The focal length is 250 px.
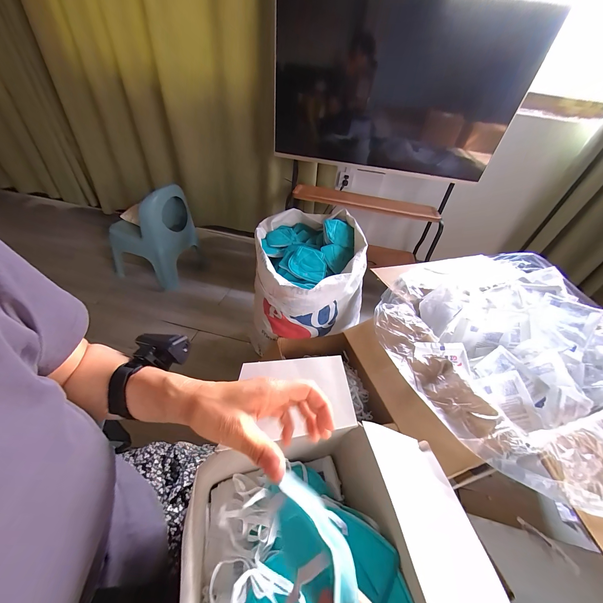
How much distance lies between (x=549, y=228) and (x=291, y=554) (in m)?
2.073

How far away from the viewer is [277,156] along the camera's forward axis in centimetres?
137.8

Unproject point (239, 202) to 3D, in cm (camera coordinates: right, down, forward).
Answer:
(-42.7, -68.3, 174.4)

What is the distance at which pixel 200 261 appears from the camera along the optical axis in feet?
5.725

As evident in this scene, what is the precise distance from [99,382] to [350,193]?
62.41 inches

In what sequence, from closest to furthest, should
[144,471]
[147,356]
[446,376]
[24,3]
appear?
[147,356] < [144,471] < [446,376] < [24,3]

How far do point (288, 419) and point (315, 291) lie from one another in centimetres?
39.5

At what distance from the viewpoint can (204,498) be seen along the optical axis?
352 millimetres

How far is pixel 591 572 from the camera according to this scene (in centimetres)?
64.3

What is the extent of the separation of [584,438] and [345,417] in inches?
19.88

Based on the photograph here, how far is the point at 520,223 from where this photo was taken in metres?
1.585

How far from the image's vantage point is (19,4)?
1205 millimetres

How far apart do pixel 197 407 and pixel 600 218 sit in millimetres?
2129

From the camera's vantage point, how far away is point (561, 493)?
0.427 meters

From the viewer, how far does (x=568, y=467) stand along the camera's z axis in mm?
441

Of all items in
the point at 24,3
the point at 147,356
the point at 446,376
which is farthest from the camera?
the point at 24,3

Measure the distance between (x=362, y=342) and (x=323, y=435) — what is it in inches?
17.59

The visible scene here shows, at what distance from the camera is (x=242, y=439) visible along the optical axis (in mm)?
217

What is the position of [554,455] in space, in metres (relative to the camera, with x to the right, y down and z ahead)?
(0.455, 0.276, 0.455)

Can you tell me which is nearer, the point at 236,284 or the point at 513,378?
the point at 513,378

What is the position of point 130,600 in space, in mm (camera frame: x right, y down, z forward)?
(-153, 267, 227)
